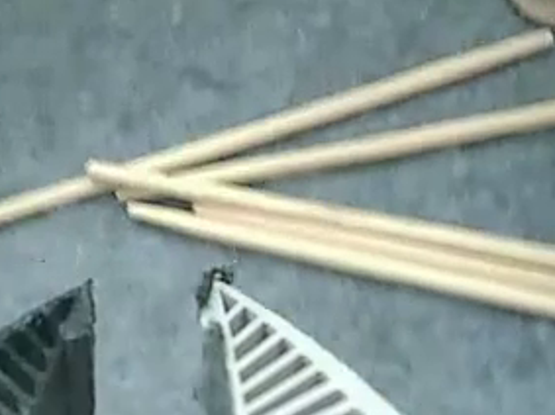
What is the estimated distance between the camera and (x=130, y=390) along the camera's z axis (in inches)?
10.03

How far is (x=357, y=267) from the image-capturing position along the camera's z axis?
0.826ft

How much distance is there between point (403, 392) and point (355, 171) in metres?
0.063

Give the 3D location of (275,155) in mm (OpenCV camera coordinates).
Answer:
(-1, -15, 264)

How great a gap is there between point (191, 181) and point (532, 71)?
10.1 cm

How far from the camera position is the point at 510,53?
0.263 meters

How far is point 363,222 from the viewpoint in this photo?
0.829 ft

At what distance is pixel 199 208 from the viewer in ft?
0.861

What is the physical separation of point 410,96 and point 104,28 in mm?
101

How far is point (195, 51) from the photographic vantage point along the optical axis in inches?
11.06

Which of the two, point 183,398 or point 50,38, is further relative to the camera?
point 50,38

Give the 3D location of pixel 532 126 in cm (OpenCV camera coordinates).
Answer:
(6.9, -2.3, 25.8)

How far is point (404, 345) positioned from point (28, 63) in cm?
15.0

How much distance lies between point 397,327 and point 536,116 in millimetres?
70

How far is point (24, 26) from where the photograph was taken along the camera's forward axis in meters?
0.293

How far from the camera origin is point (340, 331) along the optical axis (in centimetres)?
25.1

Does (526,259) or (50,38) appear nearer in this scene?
(526,259)

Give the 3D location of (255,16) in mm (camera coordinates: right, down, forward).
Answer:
(-7, -61, 281)

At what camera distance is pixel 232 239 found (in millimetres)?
259

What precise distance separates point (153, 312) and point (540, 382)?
10.4cm
